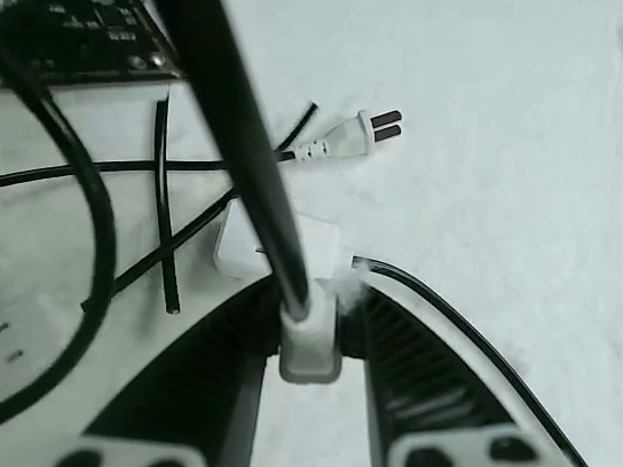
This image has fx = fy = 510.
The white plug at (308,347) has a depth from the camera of 11.8 cm.
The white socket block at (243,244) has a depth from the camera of 20.8 cm.
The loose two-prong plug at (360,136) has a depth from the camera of 24.7 cm.
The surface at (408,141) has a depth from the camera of 25.1 cm.
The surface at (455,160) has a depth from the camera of 24.9 cm.
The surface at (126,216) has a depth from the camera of 23.1 cm.
